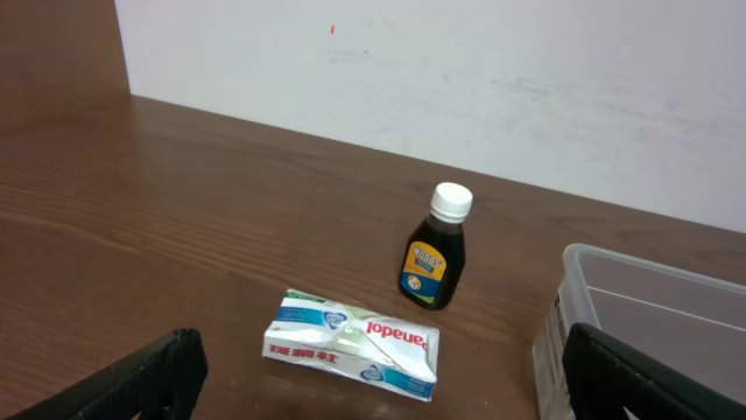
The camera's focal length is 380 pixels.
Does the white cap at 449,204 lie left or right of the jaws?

right

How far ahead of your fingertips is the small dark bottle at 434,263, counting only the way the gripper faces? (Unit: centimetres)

about 19.3 centimetres

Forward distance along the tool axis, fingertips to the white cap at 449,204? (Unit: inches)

about 7.6 inches

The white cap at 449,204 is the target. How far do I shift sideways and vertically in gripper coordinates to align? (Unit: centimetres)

right 5.6 centimetres; down 5.1 centimetres

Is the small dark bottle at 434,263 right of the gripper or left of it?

right

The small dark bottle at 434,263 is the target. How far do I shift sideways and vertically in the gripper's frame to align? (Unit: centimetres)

right 4.8 centimetres; down 10.5 centimetres

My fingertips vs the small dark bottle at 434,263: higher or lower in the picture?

lower

